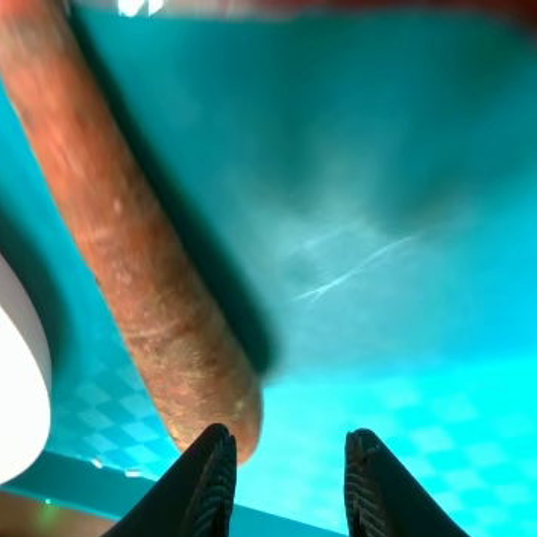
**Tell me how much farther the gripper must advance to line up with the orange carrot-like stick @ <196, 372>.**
About 2.5 cm.

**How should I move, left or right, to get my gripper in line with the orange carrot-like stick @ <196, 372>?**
My answer: left.

